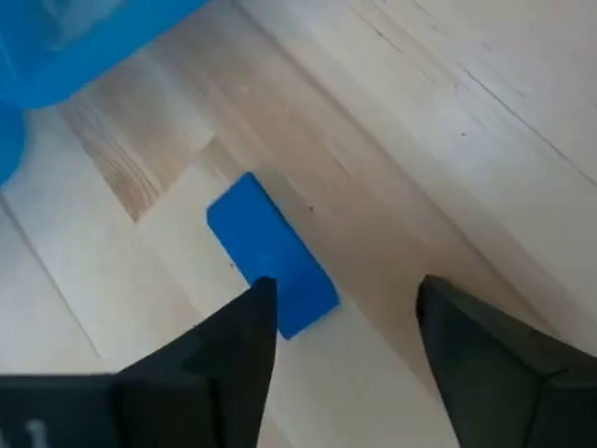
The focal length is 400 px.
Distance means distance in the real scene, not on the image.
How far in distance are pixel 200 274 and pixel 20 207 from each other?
0.304 feet

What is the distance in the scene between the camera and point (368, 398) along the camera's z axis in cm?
11.2

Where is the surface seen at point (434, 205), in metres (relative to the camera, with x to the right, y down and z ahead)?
(0.037, -0.005, 0.107)

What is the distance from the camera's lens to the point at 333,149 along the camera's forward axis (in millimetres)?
119

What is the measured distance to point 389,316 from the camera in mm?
111

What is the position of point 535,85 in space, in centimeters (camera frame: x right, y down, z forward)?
(6.0, -3.5, 9.9)

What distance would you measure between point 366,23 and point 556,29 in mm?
49

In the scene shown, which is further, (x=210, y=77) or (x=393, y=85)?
(x=210, y=77)

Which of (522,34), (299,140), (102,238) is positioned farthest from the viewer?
(102,238)

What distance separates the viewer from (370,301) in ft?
0.372

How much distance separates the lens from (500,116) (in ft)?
0.334

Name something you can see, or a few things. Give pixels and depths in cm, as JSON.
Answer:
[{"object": "blue eraser", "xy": [273, 255], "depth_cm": 11.9}]

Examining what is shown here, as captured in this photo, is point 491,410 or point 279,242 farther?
point 279,242

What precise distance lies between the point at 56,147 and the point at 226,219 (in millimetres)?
86

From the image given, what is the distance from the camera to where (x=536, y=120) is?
99mm

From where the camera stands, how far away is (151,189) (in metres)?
0.144

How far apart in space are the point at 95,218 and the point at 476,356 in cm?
13.8

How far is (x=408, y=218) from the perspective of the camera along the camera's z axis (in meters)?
0.110
